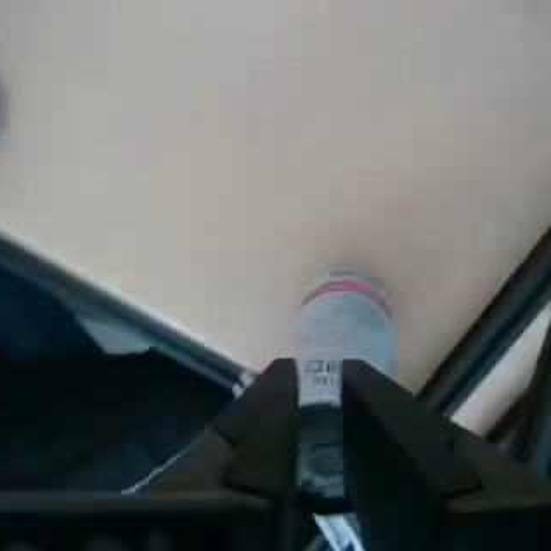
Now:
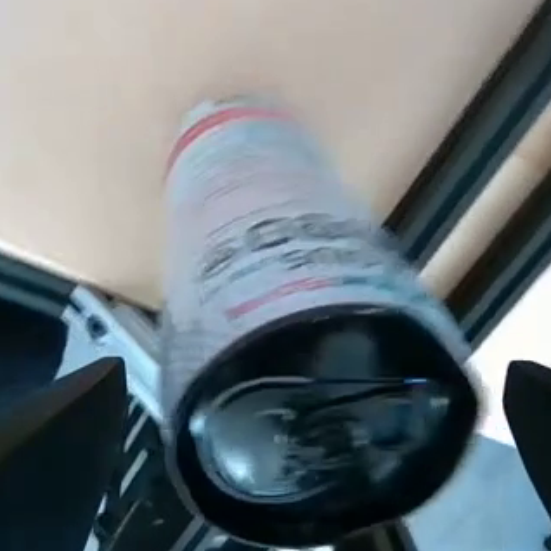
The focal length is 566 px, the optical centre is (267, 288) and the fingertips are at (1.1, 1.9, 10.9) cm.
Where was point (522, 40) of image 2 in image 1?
[540, 244]
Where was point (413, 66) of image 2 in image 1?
[462, 258]
